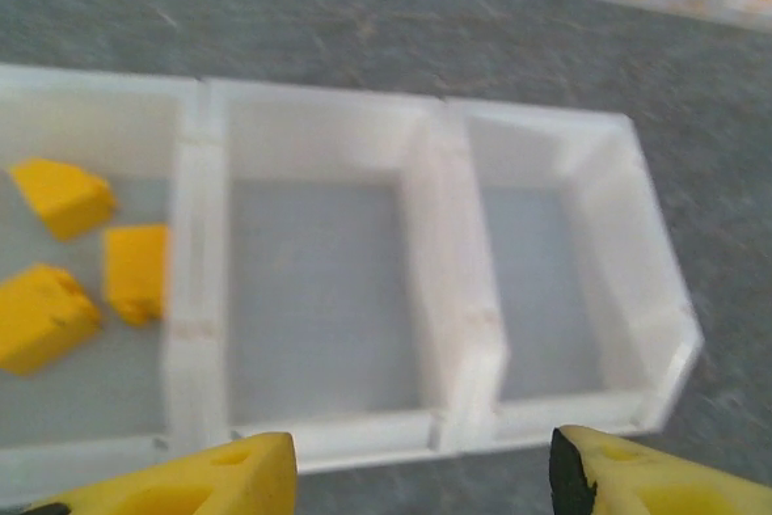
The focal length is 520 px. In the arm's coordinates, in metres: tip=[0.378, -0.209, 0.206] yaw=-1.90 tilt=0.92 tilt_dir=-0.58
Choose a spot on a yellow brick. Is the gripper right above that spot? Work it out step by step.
Yellow brick: at (71, 198)
Spot straight below the gripper: (307, 485)
Offset right in the picture: about -0.130 m
Offset up in the picture: about 0.129 m
Picture right, in the arm's axes = (cos(yaw), sin(yaw)) = (cos(-1.90), sin(-1.90)) = (-0.323, -0.946)
Picture up, in the arm's axes = (-sin(yaw), cos(yaw)) = (0.946, -0.323)
Move = offset right * picture right + offset up * picture up = -0.130 * (-0.323, -0.946) + 0.129 * (0.946, -0.323) = (0.164, 0.081) m
New position = tip + move = (0.378, -0.209) + (0.164, 0.081) = (0.542, -0.128) m
Length of the move = sqrt(0.164^2 + 0.081^2) = 0.183 m
Lined up (within 0.02 m)? 0.183 >= 0.02, so no
